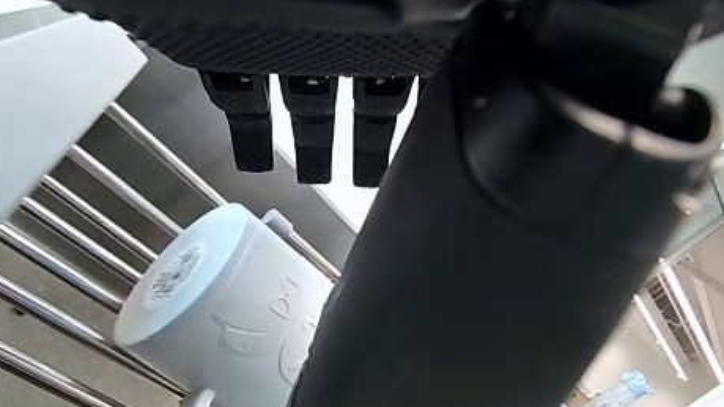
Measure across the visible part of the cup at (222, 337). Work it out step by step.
True span ≈ 6.7 cm
Opposite edges: (187, 389), (287, 244)
Span in pixels = √((287 - 187)² + (389 - 244)²) = 176 px
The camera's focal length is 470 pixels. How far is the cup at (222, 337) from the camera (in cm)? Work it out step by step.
Depth = focal length · true span / span in pixels = 470 · 6.7 / 176 = 17.9 cm
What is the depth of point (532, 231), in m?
0.048
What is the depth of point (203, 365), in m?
0.175
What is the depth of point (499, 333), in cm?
5.4
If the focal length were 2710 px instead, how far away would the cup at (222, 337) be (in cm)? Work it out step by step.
Depth = focal length · true span / span in pixels = 2710 · 6.7 / 176 = 103.2 cm
